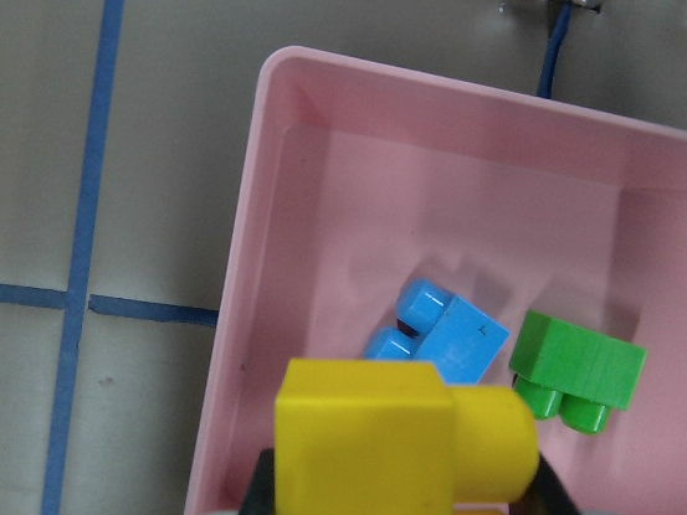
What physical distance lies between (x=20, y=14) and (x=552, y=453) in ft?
1.290

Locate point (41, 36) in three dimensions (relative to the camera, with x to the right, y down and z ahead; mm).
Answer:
(-161, -118, 313)

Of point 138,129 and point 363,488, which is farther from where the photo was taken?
point 138,129

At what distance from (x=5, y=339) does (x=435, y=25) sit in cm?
29.7

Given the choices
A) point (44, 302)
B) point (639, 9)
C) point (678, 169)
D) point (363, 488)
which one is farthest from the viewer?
point (639, 9)

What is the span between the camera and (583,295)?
13.69 inches

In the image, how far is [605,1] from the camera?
339 mm

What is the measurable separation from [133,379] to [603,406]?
26.4cm

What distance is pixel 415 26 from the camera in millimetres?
331

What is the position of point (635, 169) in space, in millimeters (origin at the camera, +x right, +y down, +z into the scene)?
(157, -47, 306)

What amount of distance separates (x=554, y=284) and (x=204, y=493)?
228 millimetres

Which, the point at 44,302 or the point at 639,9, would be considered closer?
the point at 44,302

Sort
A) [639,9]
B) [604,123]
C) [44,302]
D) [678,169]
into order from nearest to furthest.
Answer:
1. [604,123]
2. [678,169]
3. [44,302]
4. [639,9]

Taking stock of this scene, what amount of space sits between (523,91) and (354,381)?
268 mm

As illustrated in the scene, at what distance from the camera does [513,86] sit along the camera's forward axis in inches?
13.35

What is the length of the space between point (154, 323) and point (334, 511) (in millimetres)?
234

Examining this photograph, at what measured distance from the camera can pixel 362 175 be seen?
330 millimetres

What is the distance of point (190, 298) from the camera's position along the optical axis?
0.327 m

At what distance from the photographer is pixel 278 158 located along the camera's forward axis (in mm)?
323

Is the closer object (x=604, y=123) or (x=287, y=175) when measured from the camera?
(x=604, y=123)

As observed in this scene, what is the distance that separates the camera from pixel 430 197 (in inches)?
13.21

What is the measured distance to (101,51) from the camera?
12.44 inches

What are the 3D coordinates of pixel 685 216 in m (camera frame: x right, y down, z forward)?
(0.212, -0.025, 0.352)
